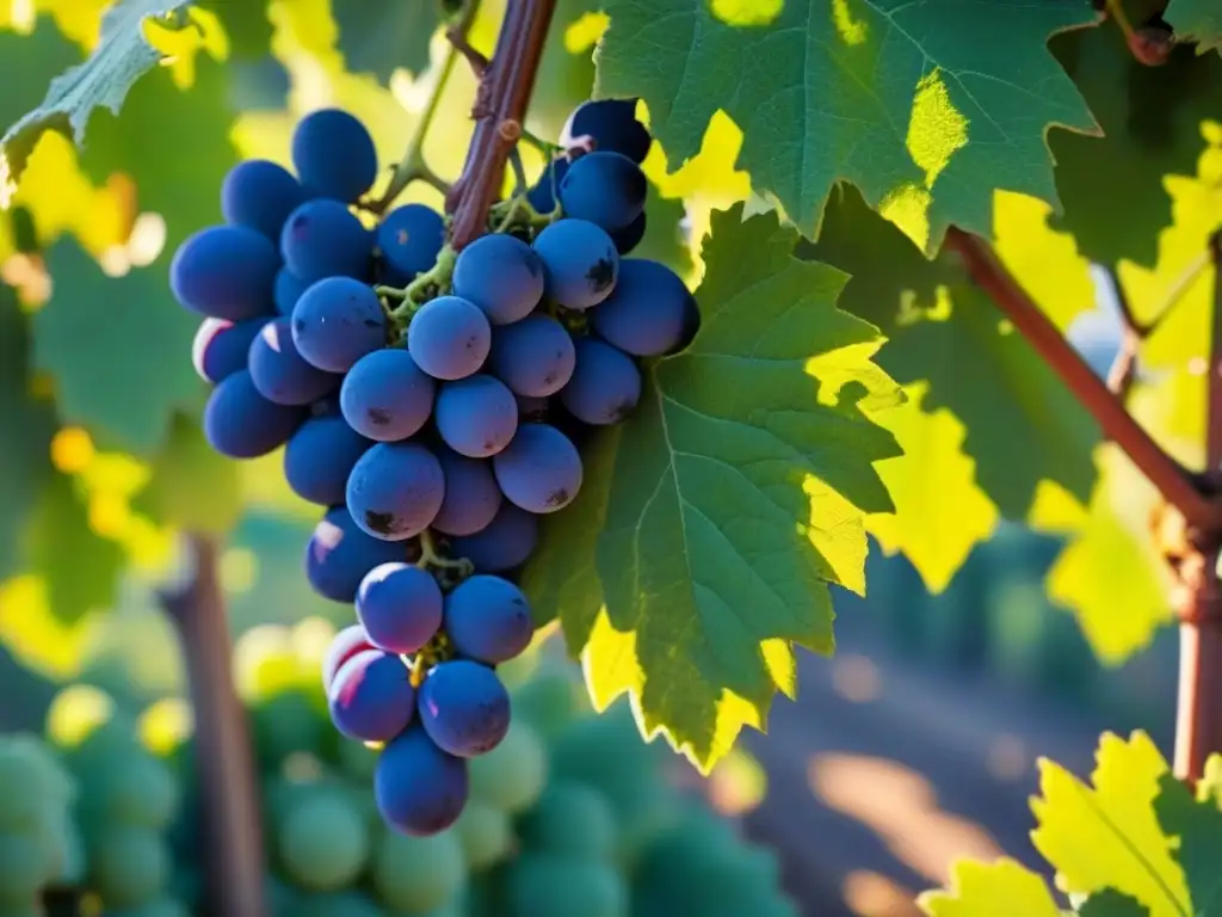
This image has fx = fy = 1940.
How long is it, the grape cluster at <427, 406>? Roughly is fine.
12 centimetres

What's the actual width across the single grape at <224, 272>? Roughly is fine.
2 centimetres

